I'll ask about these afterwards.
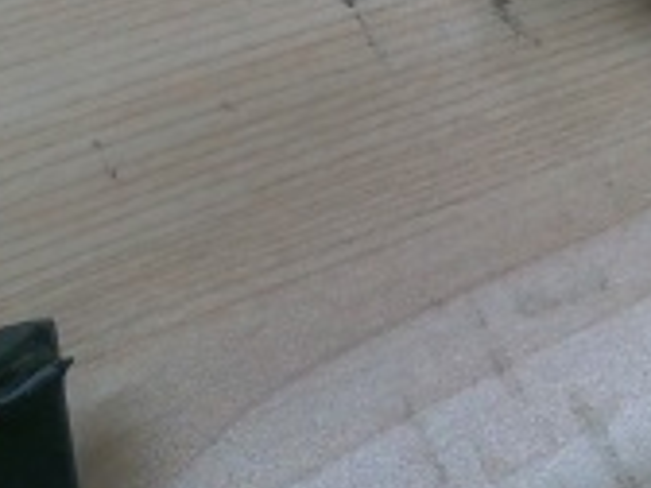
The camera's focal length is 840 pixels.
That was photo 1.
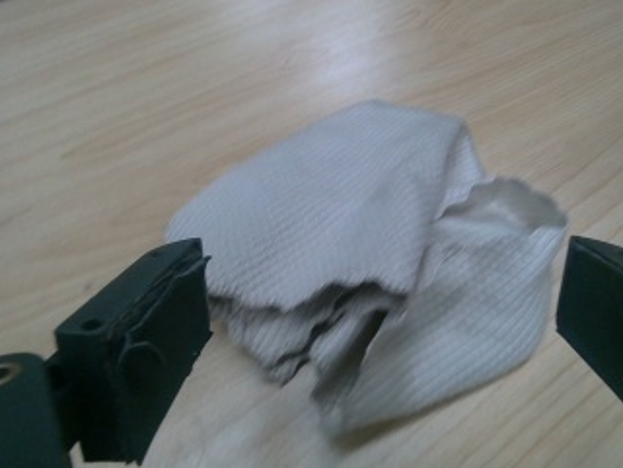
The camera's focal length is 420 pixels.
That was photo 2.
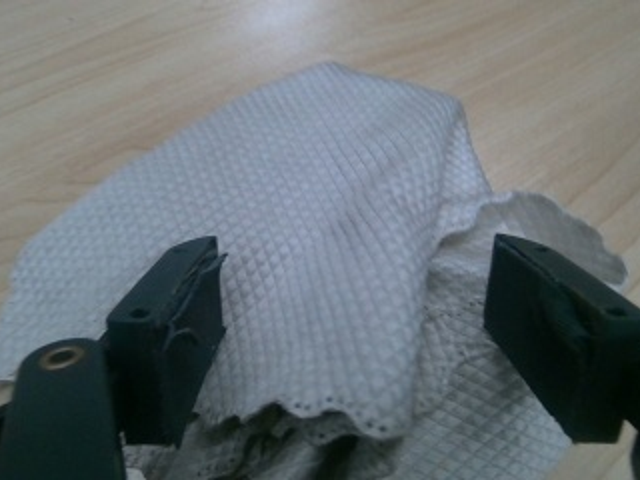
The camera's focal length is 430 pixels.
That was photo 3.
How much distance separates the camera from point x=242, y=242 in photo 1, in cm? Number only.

10.9

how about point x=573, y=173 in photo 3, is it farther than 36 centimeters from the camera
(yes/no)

No.

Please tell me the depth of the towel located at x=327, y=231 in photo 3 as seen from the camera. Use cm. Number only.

9.1

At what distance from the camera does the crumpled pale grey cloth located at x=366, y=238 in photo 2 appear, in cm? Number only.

13.4

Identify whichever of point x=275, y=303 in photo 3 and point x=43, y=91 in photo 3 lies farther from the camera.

point x=43, y=91 in photo 3

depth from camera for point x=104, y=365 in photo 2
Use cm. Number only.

6.2

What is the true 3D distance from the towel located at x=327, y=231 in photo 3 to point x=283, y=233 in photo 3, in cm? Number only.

1.0

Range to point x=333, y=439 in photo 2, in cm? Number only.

13.3

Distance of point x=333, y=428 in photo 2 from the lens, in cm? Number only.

13.5

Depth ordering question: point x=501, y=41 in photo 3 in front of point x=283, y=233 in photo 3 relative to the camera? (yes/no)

No.

